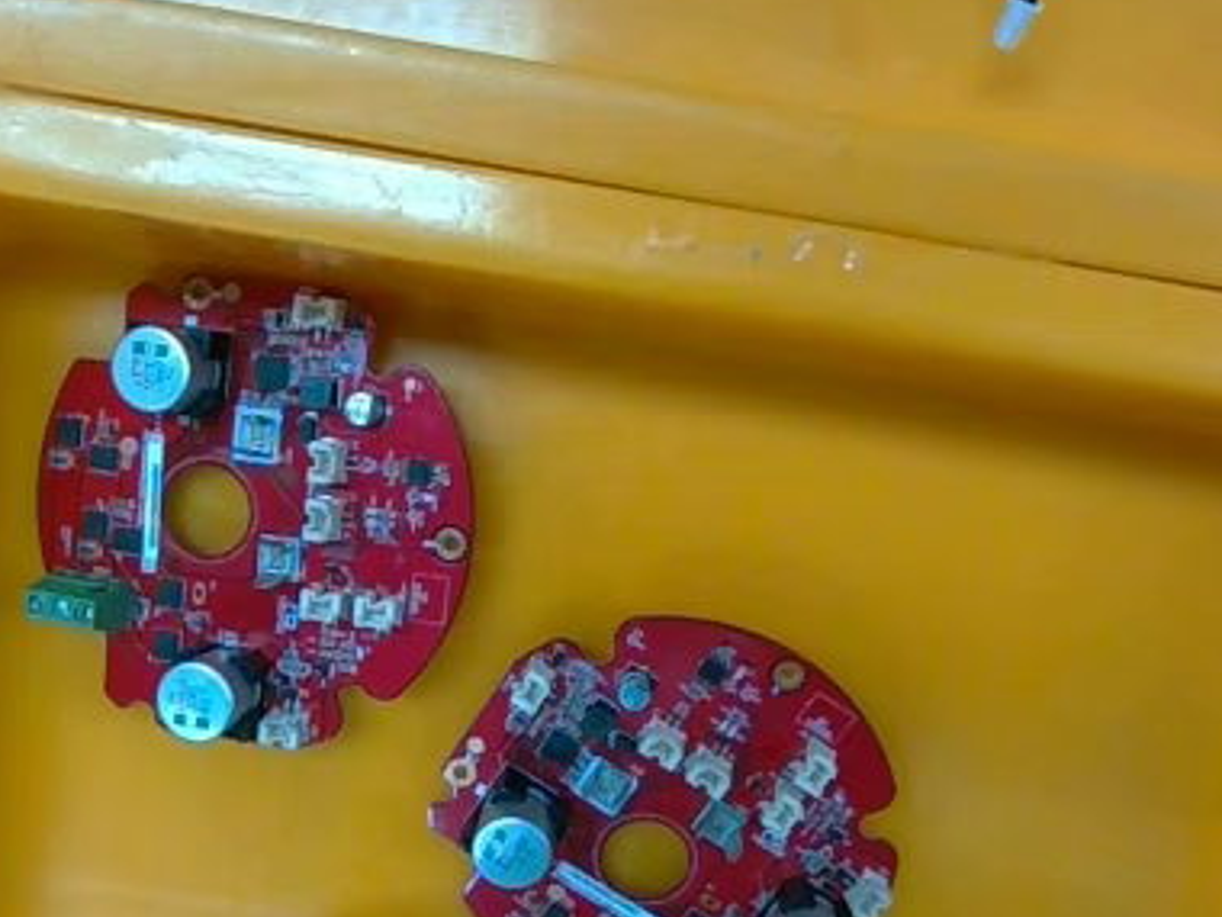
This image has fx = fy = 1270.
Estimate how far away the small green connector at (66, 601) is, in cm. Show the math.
True size: about 2.0 cm
Edge pixels: (26, 598), (132, 607)
Size in the image = sqrt((132 - 26)^2 + (607 - 598)^2) = 106 px
Distance = focal length * true size / size in the image = 1270 * 2.0 / 106 = 24.0 cm
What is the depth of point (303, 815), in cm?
27.1
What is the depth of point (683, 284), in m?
0.19
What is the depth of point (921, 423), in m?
0.26
